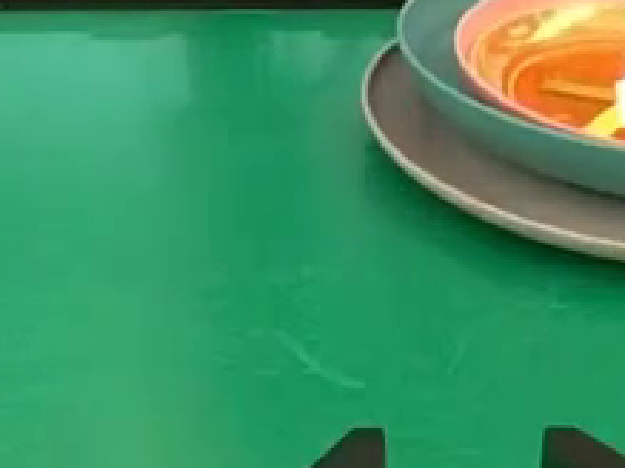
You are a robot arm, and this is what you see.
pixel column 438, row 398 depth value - 11.0 inches
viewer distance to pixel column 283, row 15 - 21.8 inches
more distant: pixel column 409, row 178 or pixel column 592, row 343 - pixel column 409, row 178
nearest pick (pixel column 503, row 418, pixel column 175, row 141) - pixel column 503, row 418
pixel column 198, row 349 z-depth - 12.0 inches
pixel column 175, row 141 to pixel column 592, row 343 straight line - 8.5 inches
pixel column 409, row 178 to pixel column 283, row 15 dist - 7.9 inches
